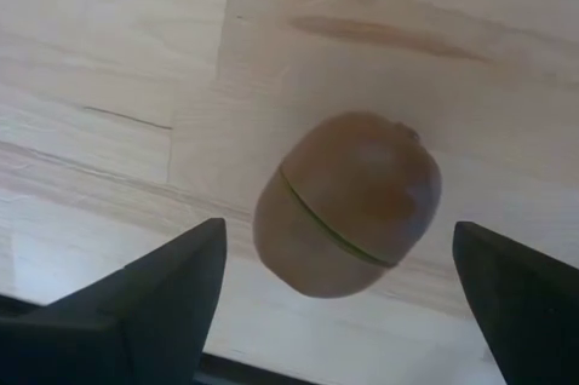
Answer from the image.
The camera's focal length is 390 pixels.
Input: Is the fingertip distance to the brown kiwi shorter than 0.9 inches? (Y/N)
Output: Y
